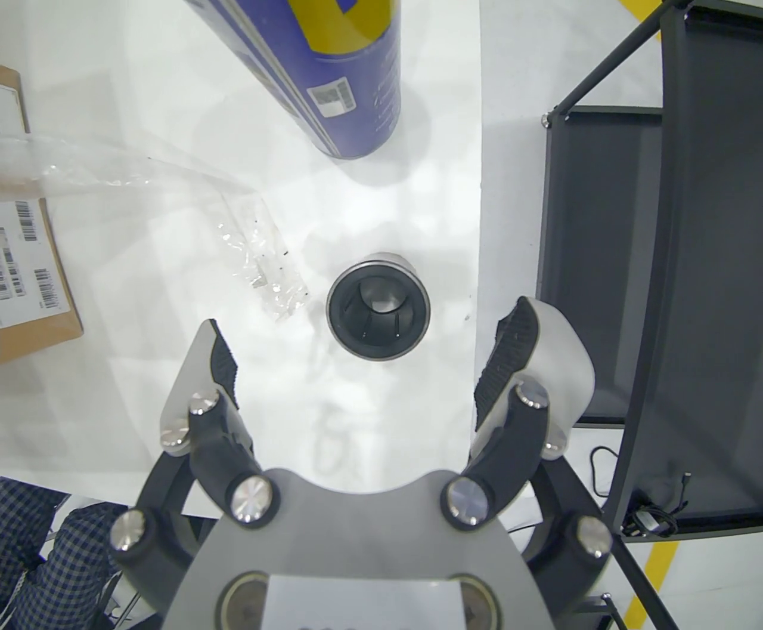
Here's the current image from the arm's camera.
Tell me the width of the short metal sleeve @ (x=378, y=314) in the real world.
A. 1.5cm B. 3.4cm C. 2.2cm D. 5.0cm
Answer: D.
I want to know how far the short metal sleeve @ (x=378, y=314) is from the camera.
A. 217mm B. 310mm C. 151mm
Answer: C.
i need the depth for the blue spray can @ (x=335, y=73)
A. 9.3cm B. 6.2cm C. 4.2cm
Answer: A.
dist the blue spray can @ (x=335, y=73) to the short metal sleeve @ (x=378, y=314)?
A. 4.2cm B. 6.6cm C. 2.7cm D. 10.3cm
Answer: D.
